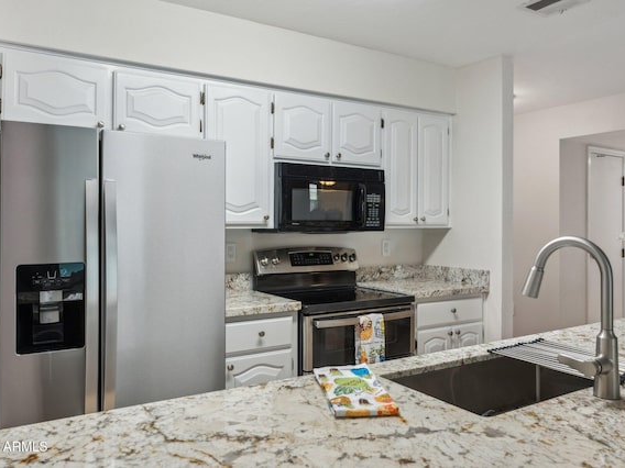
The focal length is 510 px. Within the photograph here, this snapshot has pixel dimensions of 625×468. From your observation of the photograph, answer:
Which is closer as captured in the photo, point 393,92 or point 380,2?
point 380,2

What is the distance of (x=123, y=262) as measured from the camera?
206cm

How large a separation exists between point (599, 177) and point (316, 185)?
3.69 metres

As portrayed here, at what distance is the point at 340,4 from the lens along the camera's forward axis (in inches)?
104

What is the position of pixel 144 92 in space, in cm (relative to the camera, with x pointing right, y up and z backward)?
(-84, 71, -257)

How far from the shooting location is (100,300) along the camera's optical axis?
78.9 inches

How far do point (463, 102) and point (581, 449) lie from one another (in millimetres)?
3137

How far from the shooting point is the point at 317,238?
137 inches

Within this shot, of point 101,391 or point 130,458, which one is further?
point 101,391

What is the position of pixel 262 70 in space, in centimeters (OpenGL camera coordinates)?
(-28, 93, -291)

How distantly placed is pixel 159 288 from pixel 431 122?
7.70ft

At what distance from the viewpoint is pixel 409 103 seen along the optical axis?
3.50 metres

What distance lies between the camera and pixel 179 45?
2655 mm

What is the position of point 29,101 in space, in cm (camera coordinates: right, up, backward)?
(-126, 59, -229)

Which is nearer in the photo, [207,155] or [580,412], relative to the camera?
[580,412]

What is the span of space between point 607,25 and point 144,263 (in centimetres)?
281

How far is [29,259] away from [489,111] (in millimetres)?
2897

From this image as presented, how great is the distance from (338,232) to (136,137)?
1484mm

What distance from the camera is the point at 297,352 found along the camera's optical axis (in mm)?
2689

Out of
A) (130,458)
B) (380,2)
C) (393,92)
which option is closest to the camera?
(130,458)

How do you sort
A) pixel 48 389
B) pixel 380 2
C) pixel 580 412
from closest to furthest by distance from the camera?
pixel 580 412
pixel 48 389
pixel 380 2

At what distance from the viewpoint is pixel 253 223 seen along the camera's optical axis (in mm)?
2890

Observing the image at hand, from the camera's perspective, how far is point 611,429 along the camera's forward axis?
99cm
